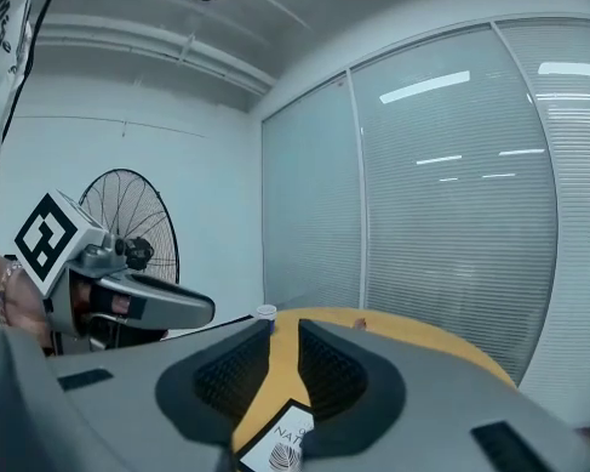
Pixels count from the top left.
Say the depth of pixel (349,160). 1232 mm
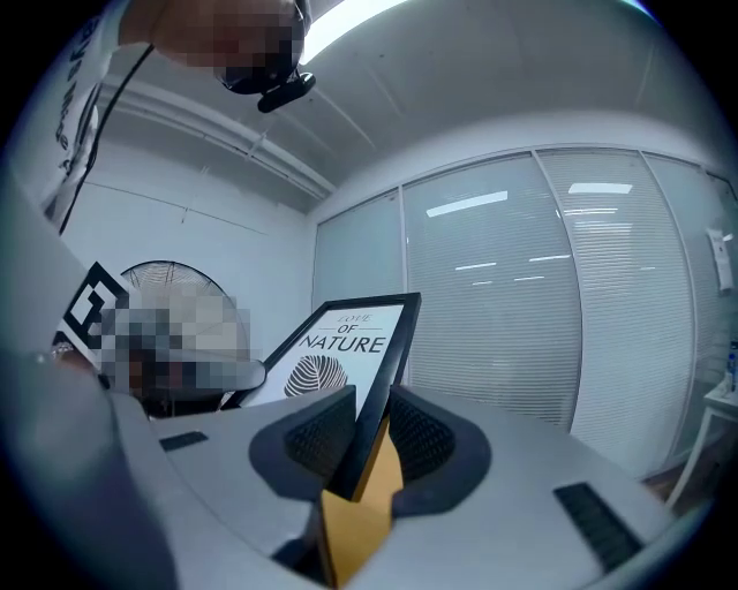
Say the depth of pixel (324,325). 174 mm
